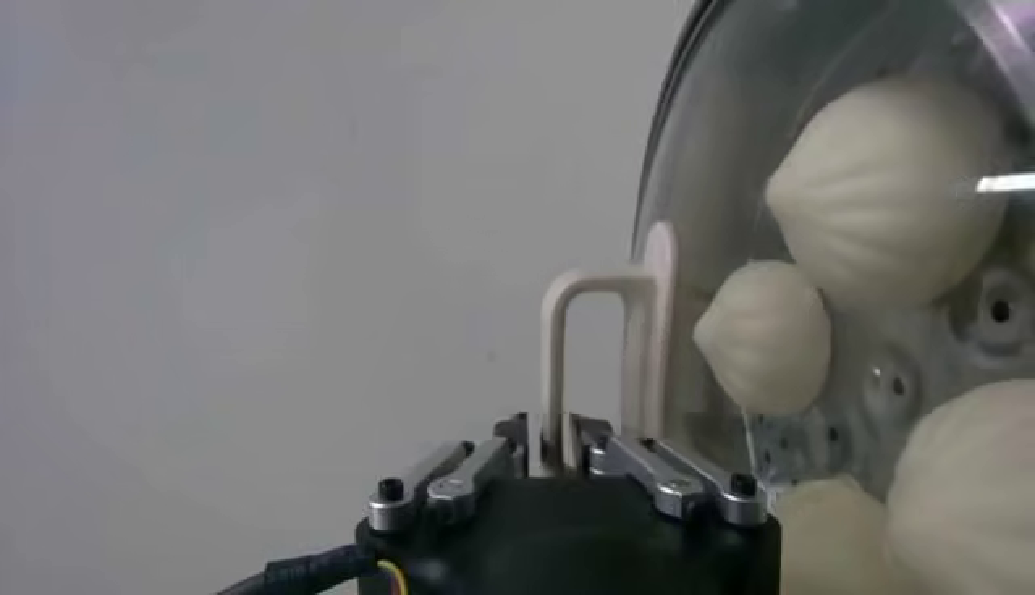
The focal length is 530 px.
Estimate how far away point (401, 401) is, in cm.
55.1
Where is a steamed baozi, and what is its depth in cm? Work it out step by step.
Position in the image: (764, 325)
Opposite edges: (719, 289), (819, 389)
Span in the image = sqrt((819 - 719)^2 + (389 - 289)^2) = 141 px
Physical span: about 6.5 cm
Depth = focal length * physical span / span in the image = 530 * 6.5 / 141 = 24.4 cm
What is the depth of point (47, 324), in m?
0.555
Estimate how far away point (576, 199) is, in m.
0.519
